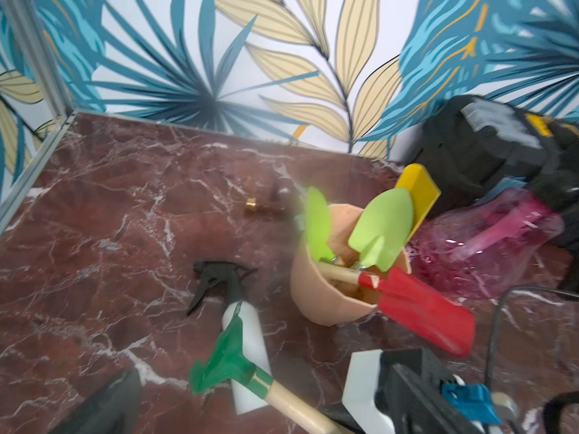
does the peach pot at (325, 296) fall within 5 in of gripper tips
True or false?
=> false
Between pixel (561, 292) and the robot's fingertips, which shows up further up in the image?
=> Pixel (561, 292) is further up in the image.
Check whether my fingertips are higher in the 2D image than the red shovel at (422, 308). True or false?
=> False.
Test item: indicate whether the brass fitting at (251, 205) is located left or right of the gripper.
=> Pretty sure it's left.
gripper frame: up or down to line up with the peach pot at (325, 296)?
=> To aim directly at the peach pot at (325, 296), the end effector must shift, in its own frame, down.
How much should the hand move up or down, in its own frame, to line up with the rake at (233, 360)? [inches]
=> The up/down offset of the rake at (233, 360) from the tool axis, in the tool frame, is 4.3 in down.
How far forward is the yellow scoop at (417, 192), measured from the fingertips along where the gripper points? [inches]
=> Estimated 8.8 in.
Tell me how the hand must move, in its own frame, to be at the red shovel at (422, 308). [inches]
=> The hand-frame displacement from the fingertips to the red shovel at (422, 308) is 6.7 in right, 4.2 in down and 5.9 in forward.
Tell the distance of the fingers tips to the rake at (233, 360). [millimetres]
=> 144 mm.
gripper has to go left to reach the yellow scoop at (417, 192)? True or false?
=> false
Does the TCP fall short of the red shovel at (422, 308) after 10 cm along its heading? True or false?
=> true
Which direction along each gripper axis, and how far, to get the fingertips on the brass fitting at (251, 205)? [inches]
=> Move the gripper 0.8 in left, 3.3 in down and 14.5 in forward.
